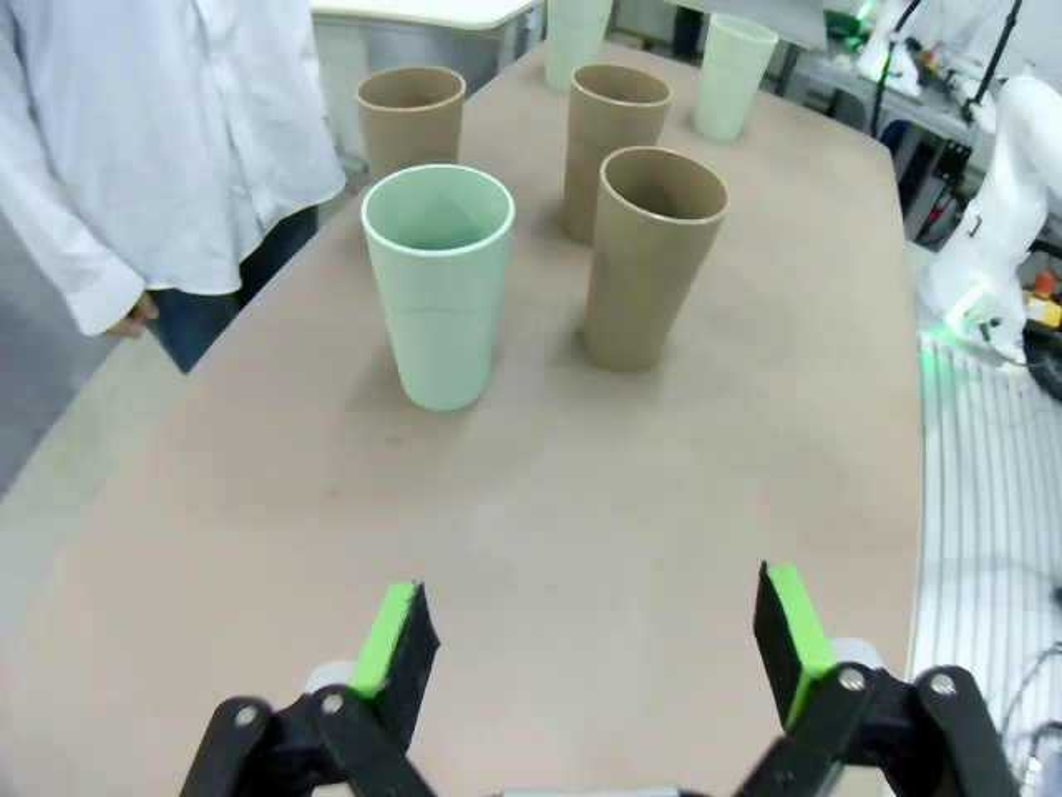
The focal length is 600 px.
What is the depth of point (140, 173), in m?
0.51
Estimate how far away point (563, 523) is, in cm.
40.0
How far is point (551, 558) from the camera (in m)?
0.39
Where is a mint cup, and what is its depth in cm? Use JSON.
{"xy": [440, 283], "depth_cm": 32.6}
